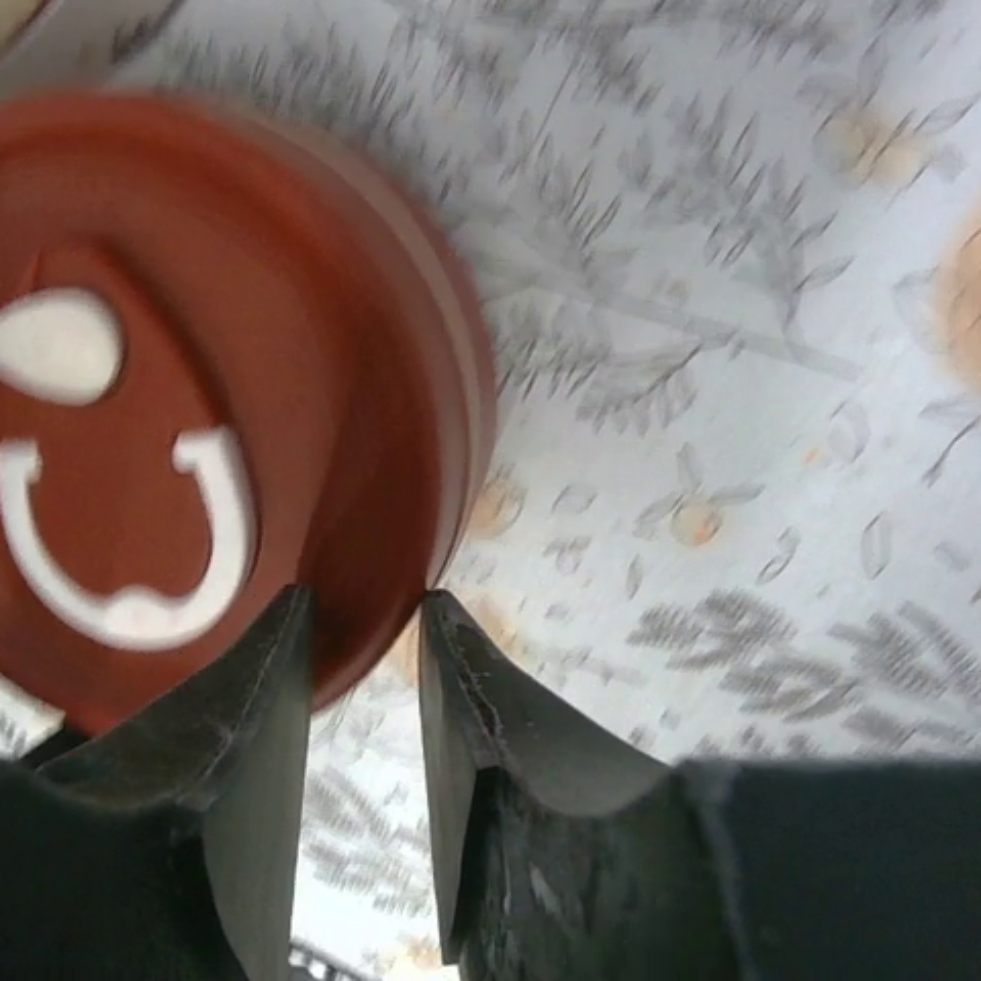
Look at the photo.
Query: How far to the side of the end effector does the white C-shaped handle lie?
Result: About 0.040 m to the left, I think.
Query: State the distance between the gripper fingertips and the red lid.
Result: 0.049 m, roughly.
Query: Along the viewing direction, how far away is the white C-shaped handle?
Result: I'd say 0.153 m.
